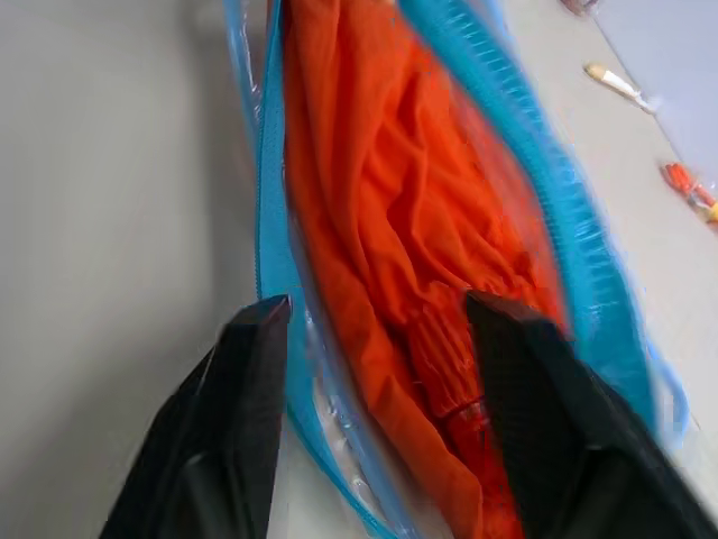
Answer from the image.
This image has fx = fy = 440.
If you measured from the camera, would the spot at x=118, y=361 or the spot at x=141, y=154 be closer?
The spot at x=118, y=361
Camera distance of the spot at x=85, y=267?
12.8 cm
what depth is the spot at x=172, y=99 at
16.7 cm
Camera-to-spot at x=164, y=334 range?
13.1 cm
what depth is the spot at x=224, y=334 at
7.6 cm
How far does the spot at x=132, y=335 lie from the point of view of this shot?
12.6 cm
